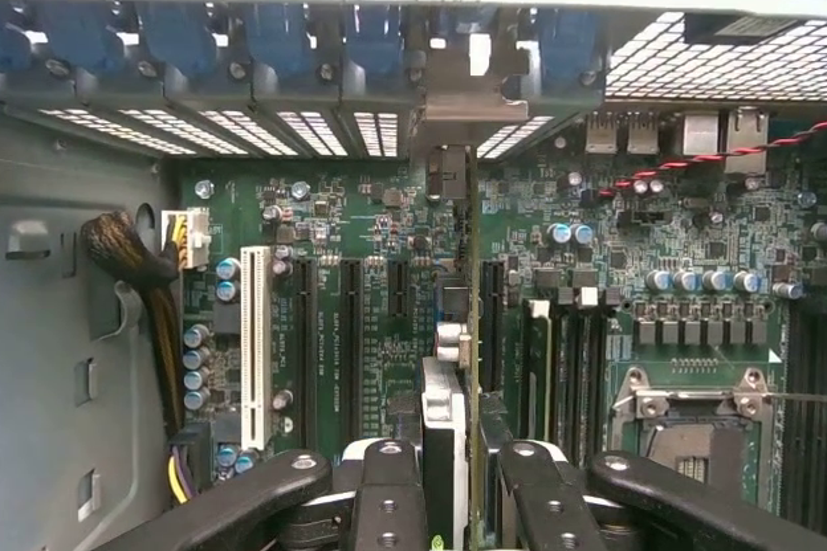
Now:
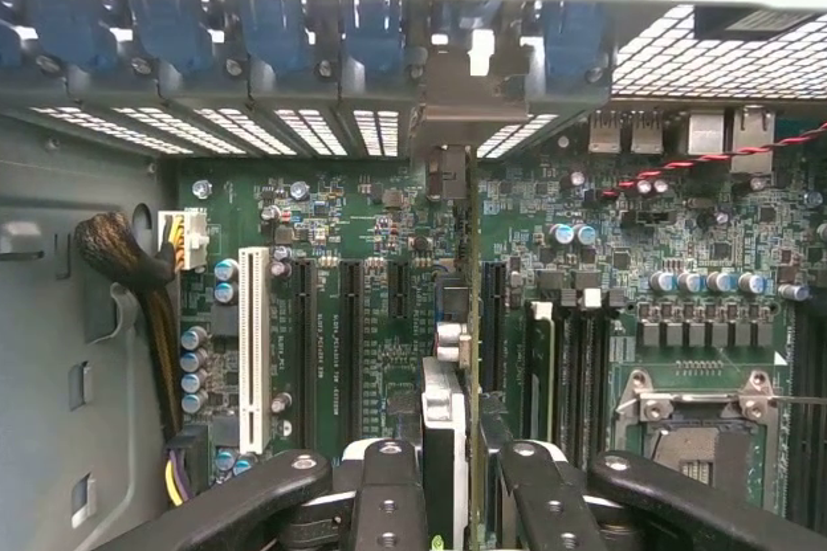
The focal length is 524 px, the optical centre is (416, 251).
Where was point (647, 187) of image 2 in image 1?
[643, 187]
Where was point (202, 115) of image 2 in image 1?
[205, 117]
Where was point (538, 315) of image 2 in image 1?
[536, 314]
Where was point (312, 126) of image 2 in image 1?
[313, 127]
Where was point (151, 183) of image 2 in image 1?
[155, 183]
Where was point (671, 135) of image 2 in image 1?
[666, 136]
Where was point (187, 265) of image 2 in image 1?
[190, 264]
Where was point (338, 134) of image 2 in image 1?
[339, 135]
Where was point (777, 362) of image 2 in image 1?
[771, 359]
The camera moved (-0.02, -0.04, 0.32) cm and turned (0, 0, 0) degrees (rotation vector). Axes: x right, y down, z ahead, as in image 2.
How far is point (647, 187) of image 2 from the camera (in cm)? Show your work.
In image 1: (643, 187)
Lens distortion: small
With the camera's turn undone = (643, 187) rotated by (0, 0, 0) degrees = (643, 187)
Shift in x = 643 - 647 = -4 px, too small to triangulate
Estimated depth ≈ 21.8 cm
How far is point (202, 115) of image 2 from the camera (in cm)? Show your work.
In image 1: (205, 117)
Lens distortion: small
With the camera's turn undone = (205, 117) rotated by (0, 0, 0) degrees = (205, 117)
Shift in x = 205 - 202 = 3 px, too small to triangulate
Estimated depth ≈ 13.9 cm
